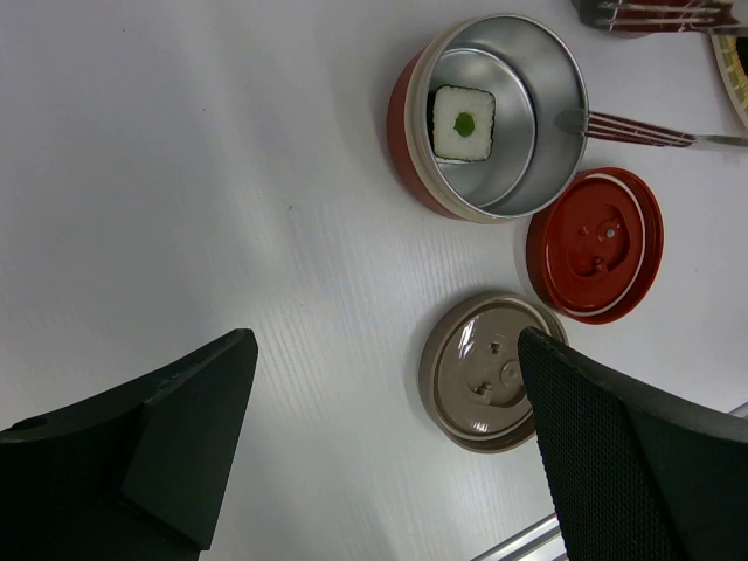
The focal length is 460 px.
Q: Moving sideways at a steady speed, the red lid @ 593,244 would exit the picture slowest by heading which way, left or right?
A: left
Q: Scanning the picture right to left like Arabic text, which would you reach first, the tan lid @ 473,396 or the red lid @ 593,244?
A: the red lid
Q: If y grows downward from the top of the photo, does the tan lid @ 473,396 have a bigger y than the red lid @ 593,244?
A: yes
